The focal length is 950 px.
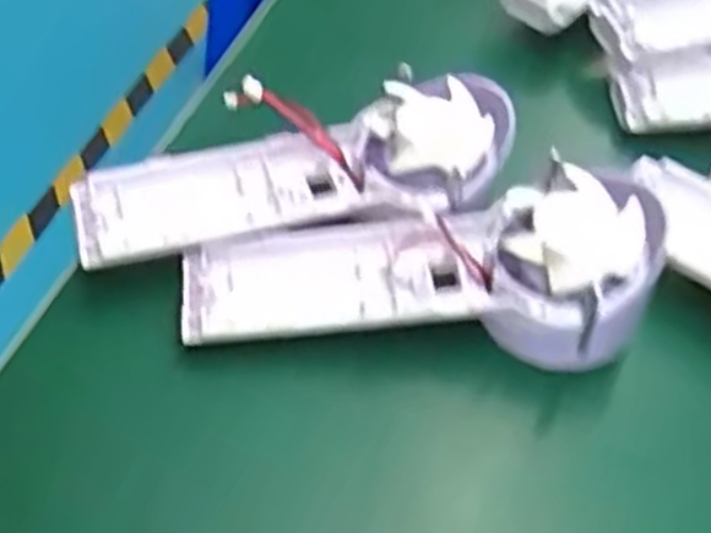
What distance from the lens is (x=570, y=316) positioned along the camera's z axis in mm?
341

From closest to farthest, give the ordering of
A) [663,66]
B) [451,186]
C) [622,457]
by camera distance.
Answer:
[451,186], [622,457], [663,66]

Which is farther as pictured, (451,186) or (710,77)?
(710,77)

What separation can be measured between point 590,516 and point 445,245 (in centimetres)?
15.2

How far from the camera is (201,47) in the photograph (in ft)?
4.868

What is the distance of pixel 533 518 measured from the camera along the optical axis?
0.442m

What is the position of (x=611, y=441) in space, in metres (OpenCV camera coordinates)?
(0.104, 0.072, 0.405)

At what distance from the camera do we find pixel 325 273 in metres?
0.373

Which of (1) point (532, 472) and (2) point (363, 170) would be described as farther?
(1) point (532, 472)

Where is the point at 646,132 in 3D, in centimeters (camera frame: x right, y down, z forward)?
(13.2, -6.1, 44.1)

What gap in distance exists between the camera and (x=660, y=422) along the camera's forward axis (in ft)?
1.283

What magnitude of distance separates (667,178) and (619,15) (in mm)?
111

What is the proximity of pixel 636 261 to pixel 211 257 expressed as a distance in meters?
0.156

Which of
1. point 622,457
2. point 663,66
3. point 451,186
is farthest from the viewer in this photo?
point 663,66

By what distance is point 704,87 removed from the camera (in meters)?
0.468

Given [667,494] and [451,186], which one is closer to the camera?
[451,186]

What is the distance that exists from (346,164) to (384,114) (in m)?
0.027

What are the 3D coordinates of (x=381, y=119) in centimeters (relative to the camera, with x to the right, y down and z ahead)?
(1.1, -6.1, 39.1)

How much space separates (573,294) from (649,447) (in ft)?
0.321

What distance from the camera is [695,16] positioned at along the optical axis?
1.591ft

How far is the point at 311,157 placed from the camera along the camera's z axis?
0.388m

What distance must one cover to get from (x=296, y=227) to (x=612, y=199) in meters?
0.118

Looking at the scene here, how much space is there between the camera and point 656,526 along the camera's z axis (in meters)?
0.418
